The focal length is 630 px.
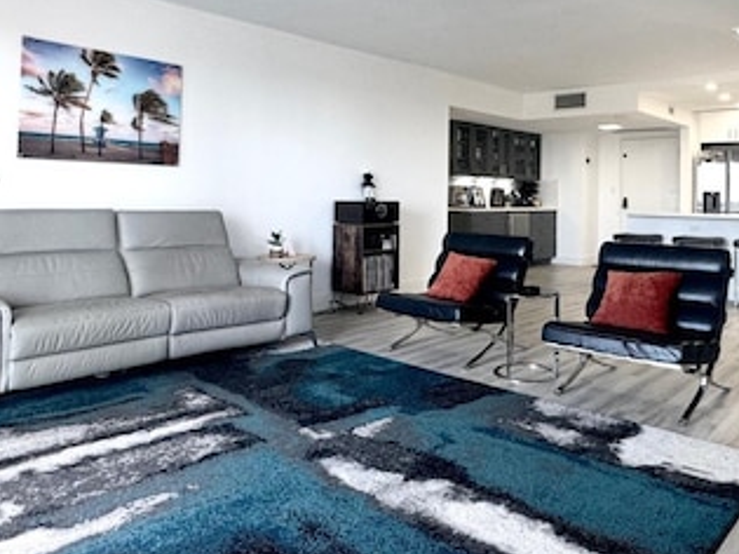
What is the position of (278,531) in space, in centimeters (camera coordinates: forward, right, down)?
(235, -28, 83)

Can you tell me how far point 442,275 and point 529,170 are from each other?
5946 millimetres

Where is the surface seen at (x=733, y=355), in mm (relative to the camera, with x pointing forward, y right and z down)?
(4492, 2721, 572)

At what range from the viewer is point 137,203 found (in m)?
5.05

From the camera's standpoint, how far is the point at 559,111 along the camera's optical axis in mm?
7929

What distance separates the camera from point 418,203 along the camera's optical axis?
7.15m

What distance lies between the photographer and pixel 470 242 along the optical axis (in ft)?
16.2

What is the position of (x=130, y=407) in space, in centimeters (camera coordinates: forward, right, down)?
(367, -123, 65)

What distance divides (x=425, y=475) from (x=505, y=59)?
4932 millimetres

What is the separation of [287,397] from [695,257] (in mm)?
2602

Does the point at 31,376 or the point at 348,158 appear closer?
the point at 31,376

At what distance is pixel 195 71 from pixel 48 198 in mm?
1476

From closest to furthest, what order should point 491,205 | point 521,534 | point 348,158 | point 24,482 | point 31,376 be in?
point 521,534 < point 24,482 < point 31,376 < point 348,158 < point 491,205

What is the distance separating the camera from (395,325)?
5661 millimetres

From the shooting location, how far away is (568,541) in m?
2.19

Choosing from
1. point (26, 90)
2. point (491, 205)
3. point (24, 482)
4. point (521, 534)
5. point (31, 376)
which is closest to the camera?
point (521, 534)

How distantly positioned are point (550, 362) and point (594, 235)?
249 inches

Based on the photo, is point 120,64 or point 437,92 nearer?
point 120,64

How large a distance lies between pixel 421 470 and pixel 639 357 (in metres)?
1.44

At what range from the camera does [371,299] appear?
6.38 m

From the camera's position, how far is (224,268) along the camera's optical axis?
4917mm

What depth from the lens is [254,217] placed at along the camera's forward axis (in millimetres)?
5713
